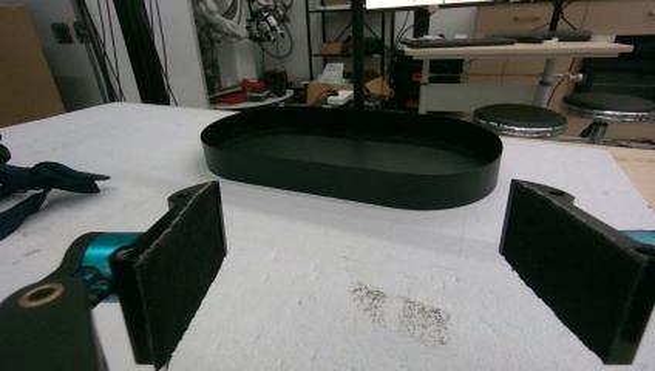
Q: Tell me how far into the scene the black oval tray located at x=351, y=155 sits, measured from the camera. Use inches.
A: About 14.0 in.
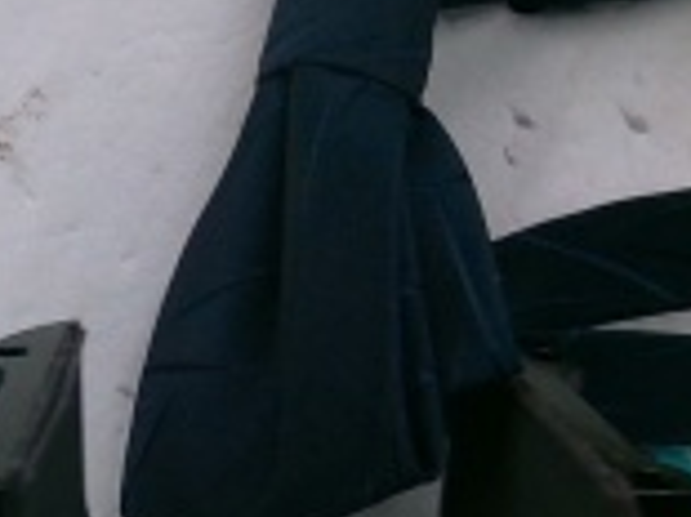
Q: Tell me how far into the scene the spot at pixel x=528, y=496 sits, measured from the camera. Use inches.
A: About 3.3 in.
